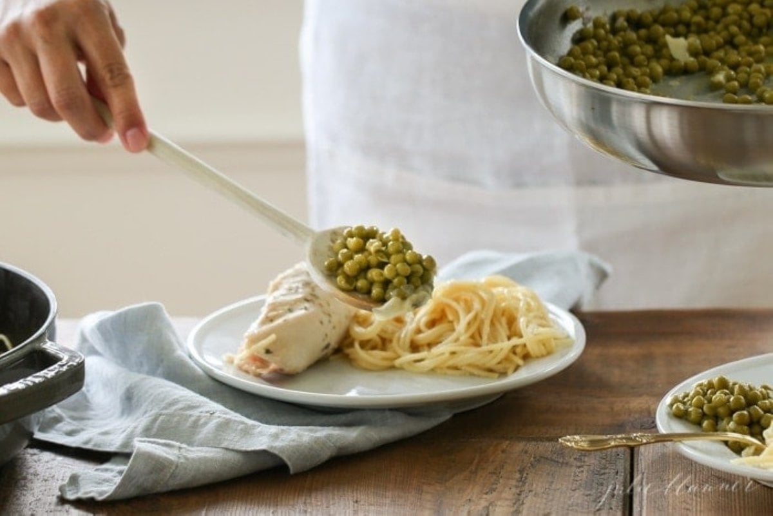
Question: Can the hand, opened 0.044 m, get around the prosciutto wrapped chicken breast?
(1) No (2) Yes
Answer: 1

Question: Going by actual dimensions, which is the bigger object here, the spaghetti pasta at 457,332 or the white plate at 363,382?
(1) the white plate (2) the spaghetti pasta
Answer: 1

